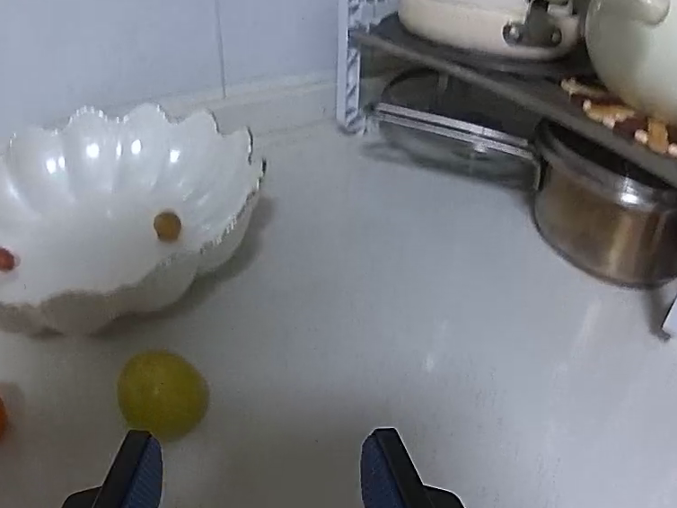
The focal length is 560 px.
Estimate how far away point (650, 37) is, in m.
0.28
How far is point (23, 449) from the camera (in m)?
0.30
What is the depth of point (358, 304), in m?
0.38
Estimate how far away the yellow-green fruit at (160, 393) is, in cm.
30.1
